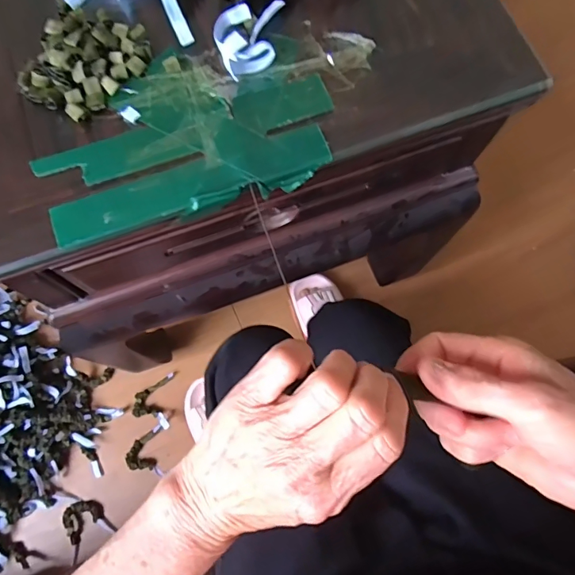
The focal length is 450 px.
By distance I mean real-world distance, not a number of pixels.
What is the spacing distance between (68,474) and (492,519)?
31.01 inches

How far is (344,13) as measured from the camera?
0.448m

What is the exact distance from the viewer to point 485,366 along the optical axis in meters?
0.260

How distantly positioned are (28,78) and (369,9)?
1.079 ft

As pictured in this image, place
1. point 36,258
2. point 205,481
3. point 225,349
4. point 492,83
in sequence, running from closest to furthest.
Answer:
point 205,481, point 36,258, point 492,83, point 225,349

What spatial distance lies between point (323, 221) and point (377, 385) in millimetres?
364

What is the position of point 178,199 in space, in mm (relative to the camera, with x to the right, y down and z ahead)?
(-95, -77, 392)

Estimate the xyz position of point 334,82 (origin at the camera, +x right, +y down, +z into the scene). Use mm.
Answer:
(43, -192, 422)

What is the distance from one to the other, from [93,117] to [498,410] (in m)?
0.399

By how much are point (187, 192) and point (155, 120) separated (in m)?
0.077

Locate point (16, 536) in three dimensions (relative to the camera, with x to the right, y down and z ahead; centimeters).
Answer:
(-51.0, 46.8, 84.5)

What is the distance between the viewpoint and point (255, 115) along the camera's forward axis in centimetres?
41.1

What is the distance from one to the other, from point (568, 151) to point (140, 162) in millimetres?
1249

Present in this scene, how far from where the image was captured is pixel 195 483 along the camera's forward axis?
0.246m

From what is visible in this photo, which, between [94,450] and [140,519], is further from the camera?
[94,450]

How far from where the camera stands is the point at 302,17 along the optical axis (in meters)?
0.446

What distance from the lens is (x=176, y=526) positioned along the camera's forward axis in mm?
241

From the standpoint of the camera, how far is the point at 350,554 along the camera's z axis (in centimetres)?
40.0

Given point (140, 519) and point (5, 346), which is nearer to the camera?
point (140, 519)

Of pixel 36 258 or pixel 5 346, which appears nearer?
pixel 36 258

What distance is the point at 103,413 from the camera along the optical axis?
35.51 inches

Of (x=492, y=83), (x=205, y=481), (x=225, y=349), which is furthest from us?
(x=225, y=349)

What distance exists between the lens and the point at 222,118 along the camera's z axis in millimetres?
407
